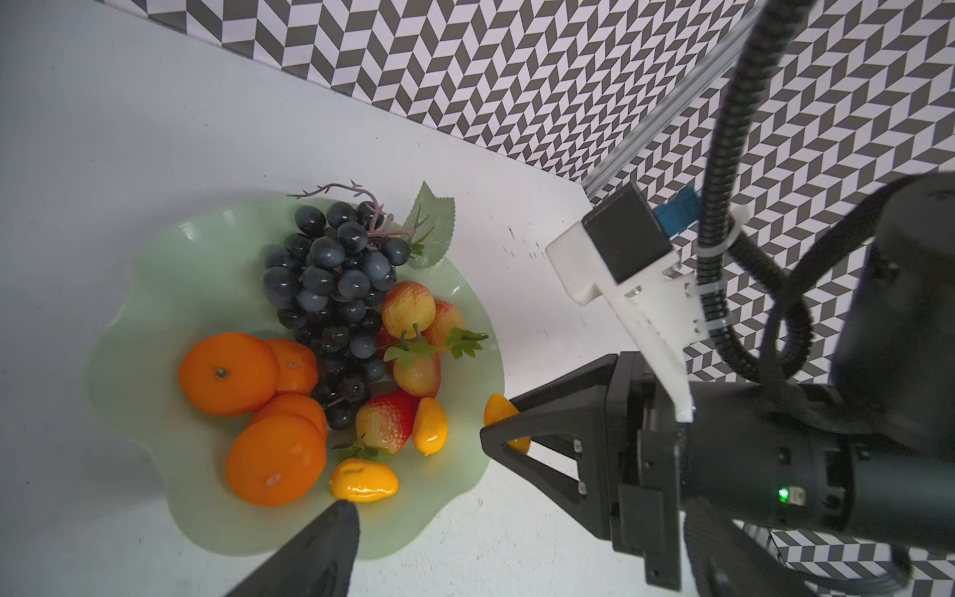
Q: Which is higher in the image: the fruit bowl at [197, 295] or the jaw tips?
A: In the image, the fruit bowl at [197, 295] appears higher than the jaw tips.
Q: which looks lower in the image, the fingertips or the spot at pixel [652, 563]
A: The spot at pixel [652, 563] is lower in the image.
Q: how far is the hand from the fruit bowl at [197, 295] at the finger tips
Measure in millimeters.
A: The fruit bowl at [197, 295] is 206 mm away.
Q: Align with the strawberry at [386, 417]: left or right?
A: Looks like left.
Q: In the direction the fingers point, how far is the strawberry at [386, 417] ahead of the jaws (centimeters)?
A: Around 11.4 cm forward.
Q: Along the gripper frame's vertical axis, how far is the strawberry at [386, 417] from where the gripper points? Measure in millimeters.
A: It's 75 mm down in the gripper's frame.
